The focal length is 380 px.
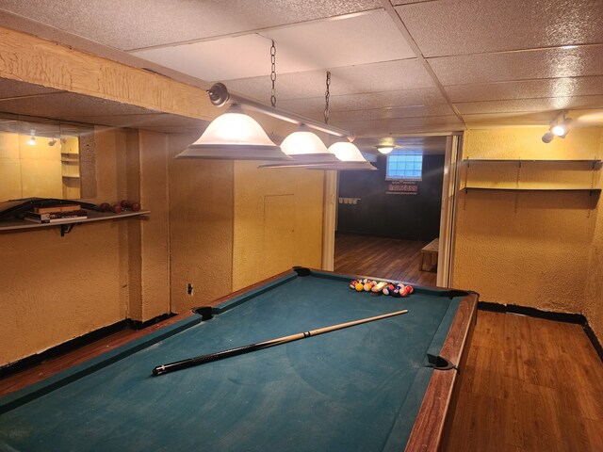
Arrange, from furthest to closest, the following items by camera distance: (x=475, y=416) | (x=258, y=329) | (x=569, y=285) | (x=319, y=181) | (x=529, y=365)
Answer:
1. (x=319, y=181)
2. (x=569, y=285)
3. (x=529, y=365)
4. (x=475, y=416)
5. (x=258, y=329)

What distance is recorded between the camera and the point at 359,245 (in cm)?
905

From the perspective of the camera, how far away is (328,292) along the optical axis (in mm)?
2814

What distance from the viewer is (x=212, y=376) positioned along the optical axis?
1.61 m

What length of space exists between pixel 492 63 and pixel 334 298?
170 centimetres

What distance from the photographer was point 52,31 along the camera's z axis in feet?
5.68

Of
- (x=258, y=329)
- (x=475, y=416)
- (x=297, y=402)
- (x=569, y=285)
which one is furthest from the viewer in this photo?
(x=569, y=285)

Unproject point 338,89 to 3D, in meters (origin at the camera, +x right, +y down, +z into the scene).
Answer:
(0.26, -0.95, 2.69)

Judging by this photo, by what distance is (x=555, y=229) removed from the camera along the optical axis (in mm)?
4324

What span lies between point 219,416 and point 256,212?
2.91m

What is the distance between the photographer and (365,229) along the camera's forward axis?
1052 cm

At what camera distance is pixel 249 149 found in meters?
1.47

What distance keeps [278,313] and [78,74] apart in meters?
1.73

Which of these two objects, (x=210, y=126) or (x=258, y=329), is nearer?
(x=210, y=126)

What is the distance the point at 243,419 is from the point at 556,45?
80.3 inches

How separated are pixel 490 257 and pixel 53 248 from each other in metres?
4.61

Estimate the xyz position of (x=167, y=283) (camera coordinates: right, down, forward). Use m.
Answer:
(-1.50, 0.65, 4.30)

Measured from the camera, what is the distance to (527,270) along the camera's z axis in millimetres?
4477

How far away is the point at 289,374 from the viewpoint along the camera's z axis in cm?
165

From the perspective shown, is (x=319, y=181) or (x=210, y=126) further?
(x=319, y=181)

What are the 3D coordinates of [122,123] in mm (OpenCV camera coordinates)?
(-1583, -901, 3393)

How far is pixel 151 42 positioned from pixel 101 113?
1.18m

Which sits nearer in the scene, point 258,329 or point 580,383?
point 258,329
